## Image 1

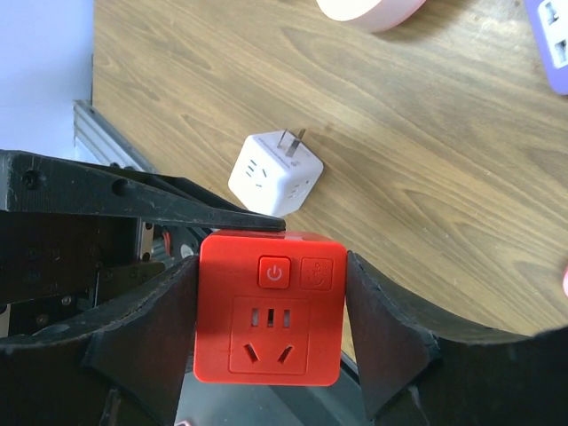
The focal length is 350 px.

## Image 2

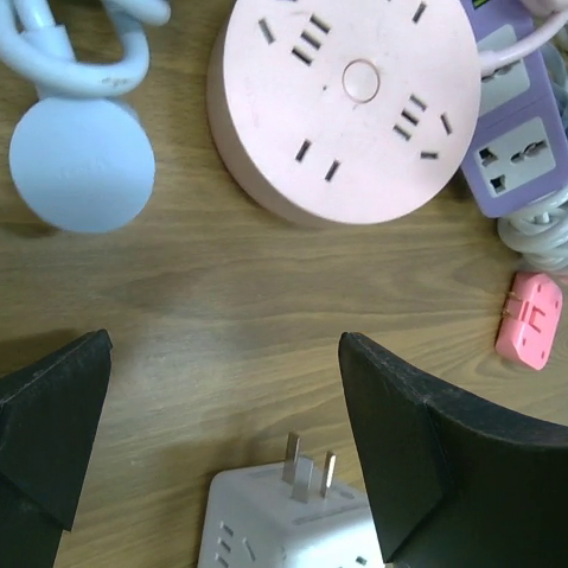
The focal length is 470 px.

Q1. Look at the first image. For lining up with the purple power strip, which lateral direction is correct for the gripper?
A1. right

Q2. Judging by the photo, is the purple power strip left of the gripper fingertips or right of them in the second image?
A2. right

